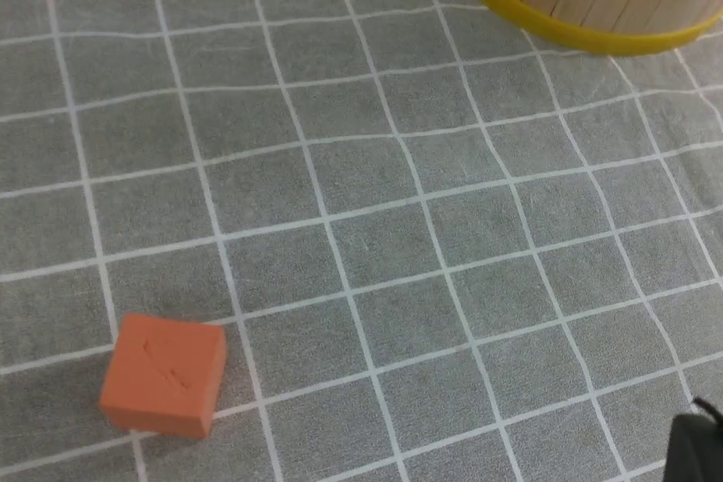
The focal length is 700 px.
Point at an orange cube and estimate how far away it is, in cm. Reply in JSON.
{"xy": [168, 359], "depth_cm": 25.9}
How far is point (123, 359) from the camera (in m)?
0.255
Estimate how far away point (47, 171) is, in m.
0.313
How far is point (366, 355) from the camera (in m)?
0.315
